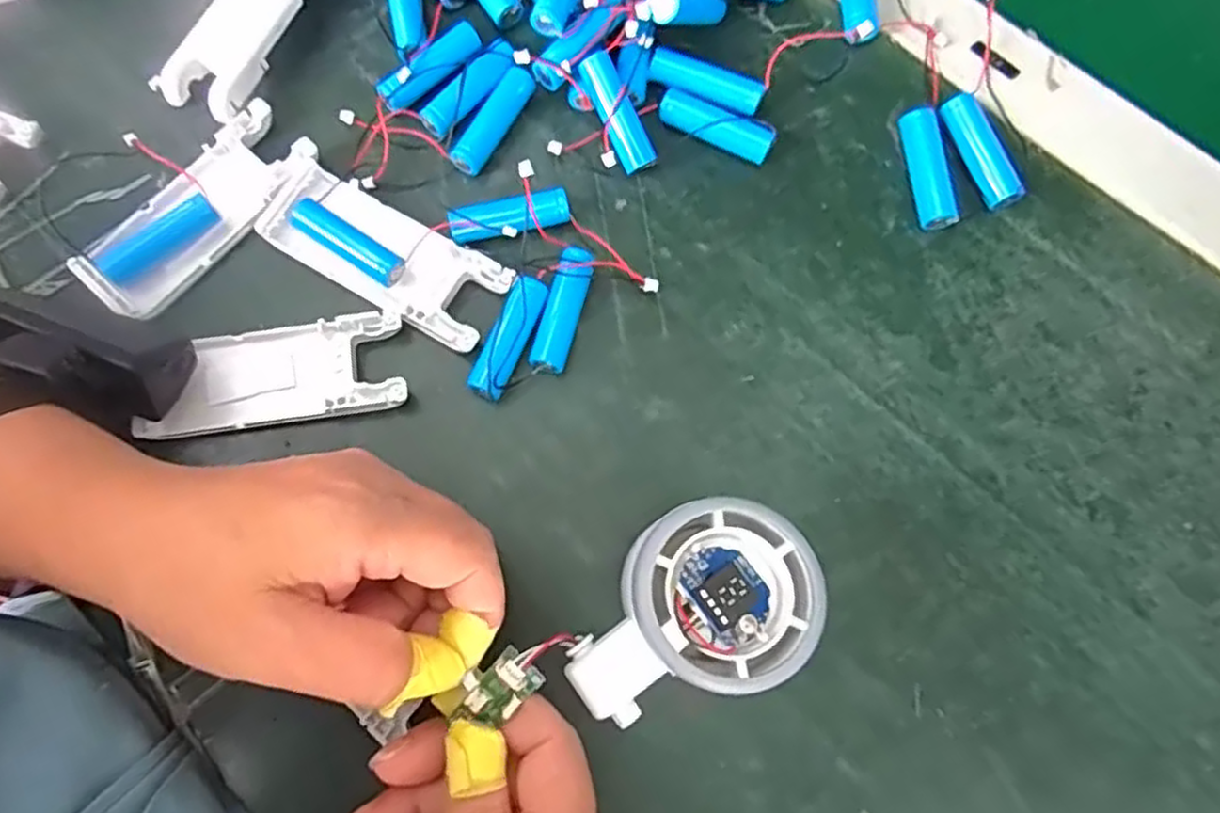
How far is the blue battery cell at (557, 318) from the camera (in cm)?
29.8
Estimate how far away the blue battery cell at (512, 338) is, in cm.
29.6
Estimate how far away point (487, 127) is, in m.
0.31
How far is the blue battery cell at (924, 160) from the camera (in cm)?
31.1
